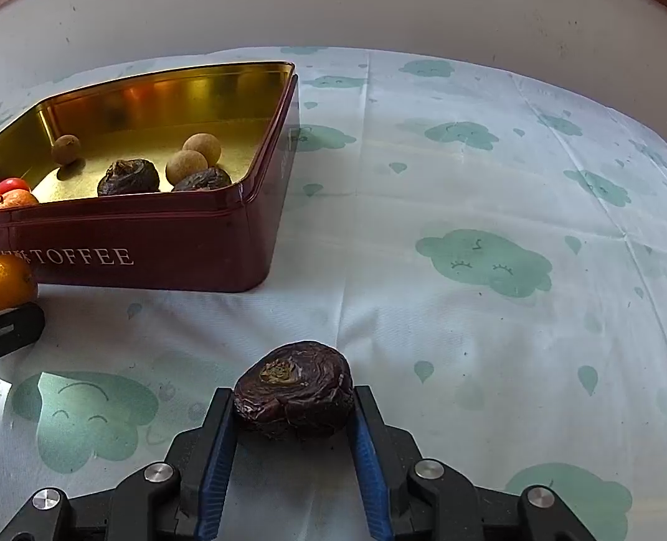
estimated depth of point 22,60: 56.5 centimetres
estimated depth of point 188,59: 43.9 centimetres
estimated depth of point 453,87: 36.6 centimetres
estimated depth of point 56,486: 9.5 centimetres
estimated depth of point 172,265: 15.1 centimetres
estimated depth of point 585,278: 17.7 centimetres
